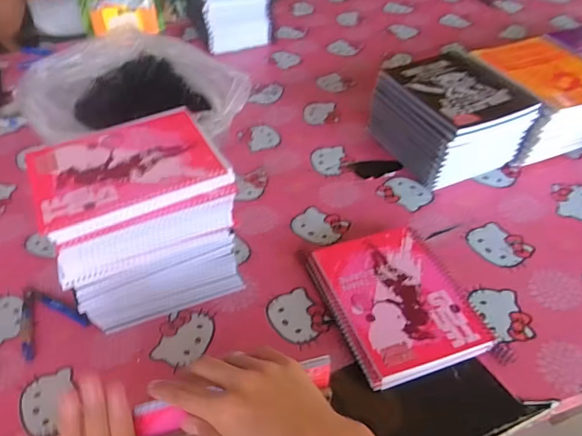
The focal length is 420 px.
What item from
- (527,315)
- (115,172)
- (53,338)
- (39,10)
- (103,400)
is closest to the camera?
(103,400)

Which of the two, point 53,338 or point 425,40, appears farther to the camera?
point 425,40

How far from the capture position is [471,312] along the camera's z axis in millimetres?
530

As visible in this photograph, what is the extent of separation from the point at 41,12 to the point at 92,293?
3.805 feet

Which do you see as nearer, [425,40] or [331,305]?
[331,305]

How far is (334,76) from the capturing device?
100.6 cm

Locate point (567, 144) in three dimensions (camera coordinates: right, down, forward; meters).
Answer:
(0.446, -0.113, 0.763)

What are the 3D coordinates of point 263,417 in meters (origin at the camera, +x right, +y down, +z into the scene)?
(-0.018, 0.132, 0.264)

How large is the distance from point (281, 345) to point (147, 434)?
233 mm

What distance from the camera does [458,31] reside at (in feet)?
3.850

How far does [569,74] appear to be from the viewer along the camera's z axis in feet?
2.534

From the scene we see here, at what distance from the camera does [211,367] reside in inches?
11.95

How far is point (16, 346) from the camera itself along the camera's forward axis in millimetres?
503

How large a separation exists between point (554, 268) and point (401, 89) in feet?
1.153

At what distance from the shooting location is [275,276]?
0.597 meters

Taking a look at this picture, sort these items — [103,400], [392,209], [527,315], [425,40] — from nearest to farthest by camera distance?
[103,400] < [527,315] < [392,209] < [425,40]

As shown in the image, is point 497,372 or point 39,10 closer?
point 497,372

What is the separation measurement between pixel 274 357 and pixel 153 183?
22.9cm

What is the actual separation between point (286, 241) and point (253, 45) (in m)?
0.688

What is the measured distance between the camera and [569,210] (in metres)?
0.709

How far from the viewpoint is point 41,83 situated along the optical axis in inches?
25.65

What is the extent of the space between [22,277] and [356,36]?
0.984 m

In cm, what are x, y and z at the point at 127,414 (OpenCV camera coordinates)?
(-12.4, 14.9, 29.3)
